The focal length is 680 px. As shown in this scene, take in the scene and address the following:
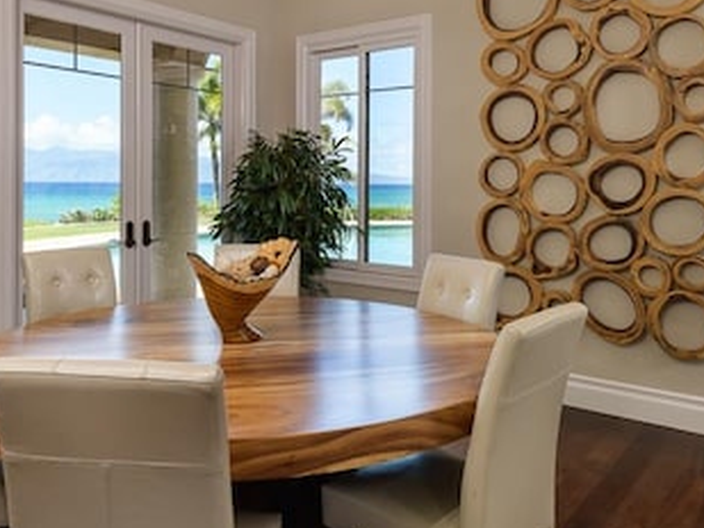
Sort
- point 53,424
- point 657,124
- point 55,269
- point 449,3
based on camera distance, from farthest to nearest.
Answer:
point 449,3
point 657,124
point 55,269
point 53,424

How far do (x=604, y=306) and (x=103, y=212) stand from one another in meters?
2.85

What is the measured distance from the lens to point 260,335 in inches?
86.7

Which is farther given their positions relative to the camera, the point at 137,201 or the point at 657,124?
the point at 137,201

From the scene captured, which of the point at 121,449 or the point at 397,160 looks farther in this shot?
the point at 397,160

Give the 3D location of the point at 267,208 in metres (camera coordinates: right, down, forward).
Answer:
(-0.53, -0.36, 4.15)

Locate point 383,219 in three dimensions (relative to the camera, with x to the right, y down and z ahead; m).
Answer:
(0.20, -0.31, 4.56)

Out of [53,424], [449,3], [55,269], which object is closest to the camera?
[53,424]

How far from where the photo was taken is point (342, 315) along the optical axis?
257cm

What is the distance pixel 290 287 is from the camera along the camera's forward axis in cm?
333

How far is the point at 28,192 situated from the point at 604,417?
3.25 metres

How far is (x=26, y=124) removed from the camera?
11.2ft

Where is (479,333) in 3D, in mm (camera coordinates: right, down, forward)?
(409, 216, 2271)

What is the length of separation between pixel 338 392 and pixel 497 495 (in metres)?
0.41

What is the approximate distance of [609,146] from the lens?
3531 mm

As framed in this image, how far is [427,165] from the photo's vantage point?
14.0 feet

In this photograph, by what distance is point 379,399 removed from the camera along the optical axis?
1590 millimetres

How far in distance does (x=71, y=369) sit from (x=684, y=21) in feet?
10.9

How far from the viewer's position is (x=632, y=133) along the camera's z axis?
3494 mm

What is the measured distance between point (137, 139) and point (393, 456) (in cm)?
313

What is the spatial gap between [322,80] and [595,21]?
1.93 meters

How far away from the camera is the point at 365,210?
182 inches

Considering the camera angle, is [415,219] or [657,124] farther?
[415,219]
